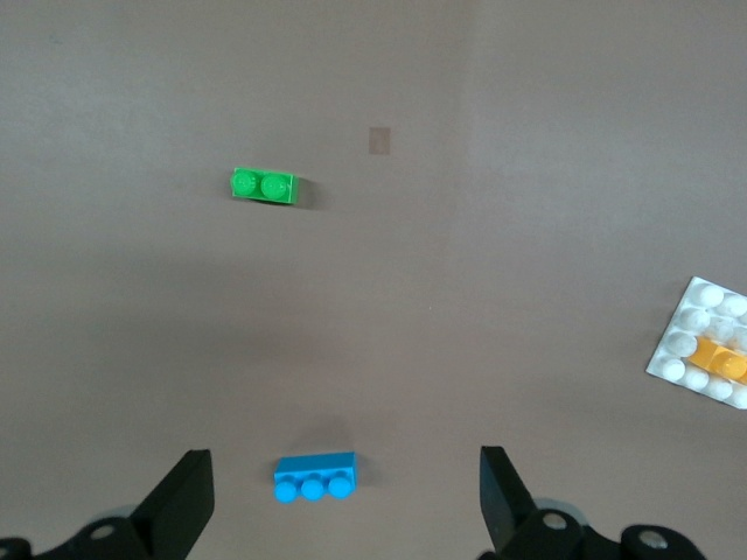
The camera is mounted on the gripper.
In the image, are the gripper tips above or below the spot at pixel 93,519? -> above
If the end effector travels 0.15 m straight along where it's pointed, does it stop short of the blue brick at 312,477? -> yes
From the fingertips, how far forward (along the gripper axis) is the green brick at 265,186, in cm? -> 32.3 cm
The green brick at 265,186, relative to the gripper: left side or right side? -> left
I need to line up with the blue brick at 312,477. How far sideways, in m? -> left by 0.067 m
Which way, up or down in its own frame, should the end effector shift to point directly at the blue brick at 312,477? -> down
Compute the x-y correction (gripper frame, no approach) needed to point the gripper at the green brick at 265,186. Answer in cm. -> left by 10.7 cm, up by 13.8 cm
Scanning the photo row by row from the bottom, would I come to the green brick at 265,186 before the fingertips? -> no
